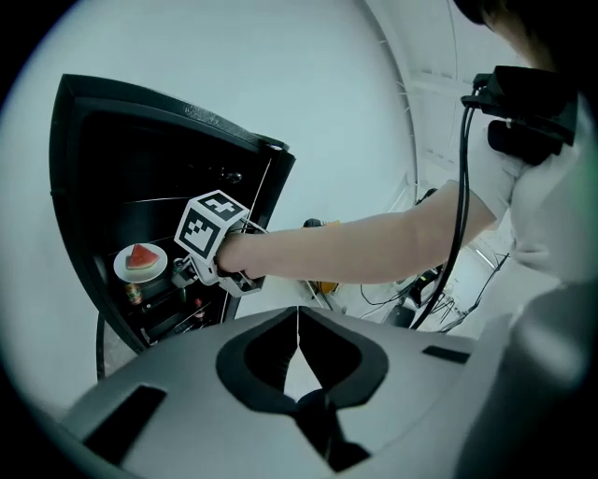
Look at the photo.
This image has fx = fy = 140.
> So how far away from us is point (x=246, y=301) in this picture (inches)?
41.5 inches
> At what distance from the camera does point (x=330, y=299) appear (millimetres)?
1513 millimetres
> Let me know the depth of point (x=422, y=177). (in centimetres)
280.0 centimetres
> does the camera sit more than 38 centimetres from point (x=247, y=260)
no
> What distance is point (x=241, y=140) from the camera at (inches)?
9.1 inches
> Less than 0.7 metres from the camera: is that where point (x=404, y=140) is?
no
